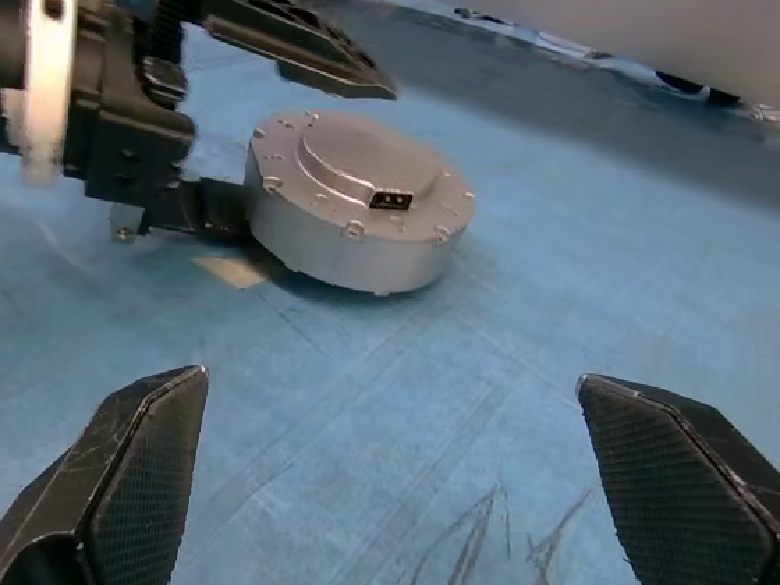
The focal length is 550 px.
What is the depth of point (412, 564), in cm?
13.9
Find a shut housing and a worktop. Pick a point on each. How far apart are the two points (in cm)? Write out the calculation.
Shut housing: at (360, 201), depth ≈ 20.6 cm
Worktop: at (474, 456), depth ≈ 16.8 cm
Difference across the image ≈ 9.3 cm
Depth difference = 20.6 - 16.8 = 3.8 cm
Distance = √(difference across the image² + depth difference²) = √(9.3² + 3.8²) = 10.0 cm
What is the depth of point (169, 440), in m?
0.08
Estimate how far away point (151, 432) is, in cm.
7.6
